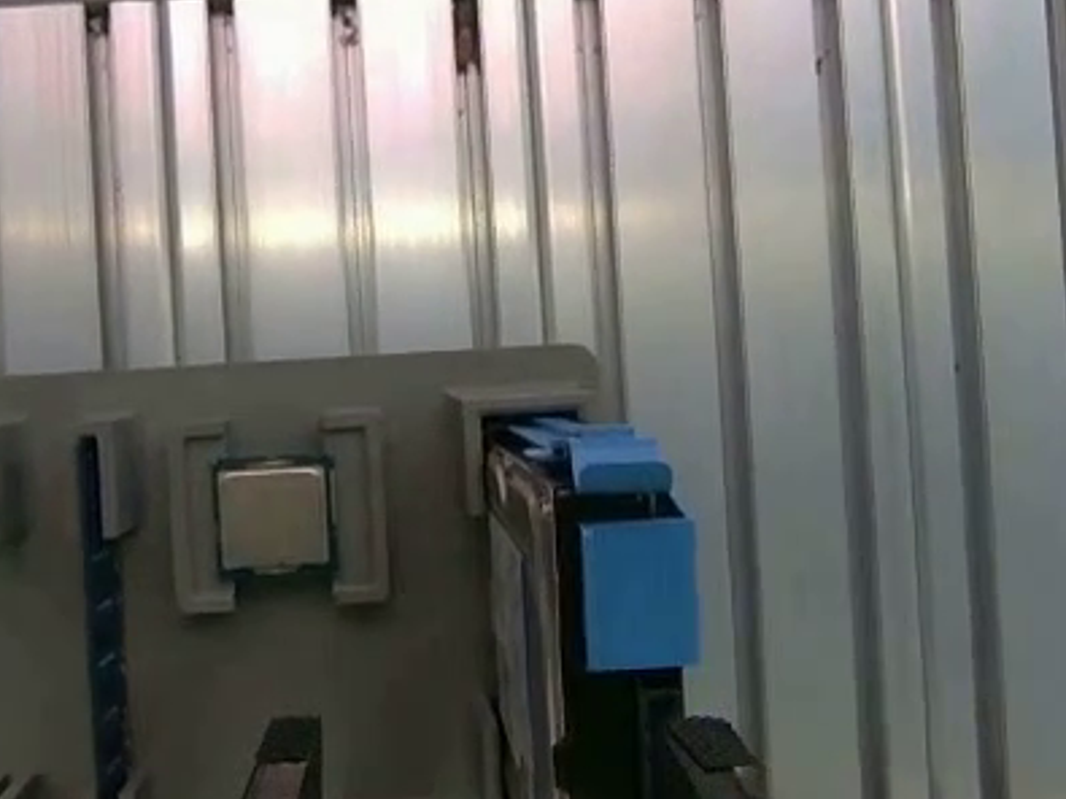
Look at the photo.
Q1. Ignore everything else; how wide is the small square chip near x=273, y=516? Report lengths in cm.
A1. roughly 3.3 cm

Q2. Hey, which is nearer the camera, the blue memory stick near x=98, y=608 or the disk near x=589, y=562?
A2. That would be the disk.

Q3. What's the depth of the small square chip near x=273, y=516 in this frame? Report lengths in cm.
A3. About 32.5 cm from the camera.

